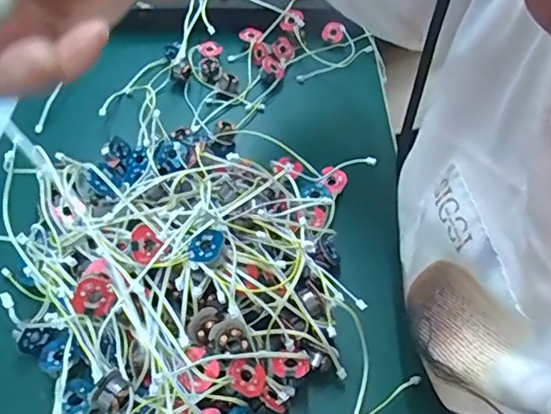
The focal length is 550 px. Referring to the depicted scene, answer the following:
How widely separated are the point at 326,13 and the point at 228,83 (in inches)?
5.03

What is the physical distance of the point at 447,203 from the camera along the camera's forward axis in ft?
0.84

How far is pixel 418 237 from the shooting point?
0.28m

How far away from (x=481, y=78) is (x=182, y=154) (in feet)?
0.71

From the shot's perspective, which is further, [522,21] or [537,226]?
[522,21]

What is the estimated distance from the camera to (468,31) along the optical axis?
0.816 feet

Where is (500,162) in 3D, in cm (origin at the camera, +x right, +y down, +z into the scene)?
(9.5, -1.9, 23.2)

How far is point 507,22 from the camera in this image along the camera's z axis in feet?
0.75

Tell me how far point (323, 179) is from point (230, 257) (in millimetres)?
117

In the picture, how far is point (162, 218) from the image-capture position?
29.8 cm

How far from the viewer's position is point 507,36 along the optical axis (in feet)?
0.75

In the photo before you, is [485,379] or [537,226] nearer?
[537,226]

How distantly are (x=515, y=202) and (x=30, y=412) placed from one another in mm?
252

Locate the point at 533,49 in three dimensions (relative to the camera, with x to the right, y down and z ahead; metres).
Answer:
(0.101, -0.062, 0.214)

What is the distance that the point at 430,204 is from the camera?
0.27 metres

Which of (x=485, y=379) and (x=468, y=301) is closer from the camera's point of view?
(x=485, y=379)

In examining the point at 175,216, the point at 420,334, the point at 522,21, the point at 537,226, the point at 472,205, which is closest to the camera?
the point at 537,226

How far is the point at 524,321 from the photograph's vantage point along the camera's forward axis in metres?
0.21

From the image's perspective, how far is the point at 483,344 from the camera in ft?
0.77

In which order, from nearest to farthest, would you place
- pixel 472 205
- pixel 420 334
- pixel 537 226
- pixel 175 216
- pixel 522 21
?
pixel 537 226 < pixel 522 21 < pixel 472 205 < pixel 420 334 < pixel 175 216

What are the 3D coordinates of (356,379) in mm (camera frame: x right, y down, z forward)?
(44, 94, 299)

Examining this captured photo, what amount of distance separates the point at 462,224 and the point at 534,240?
0.167 ft

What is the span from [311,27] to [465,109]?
11.36 inches
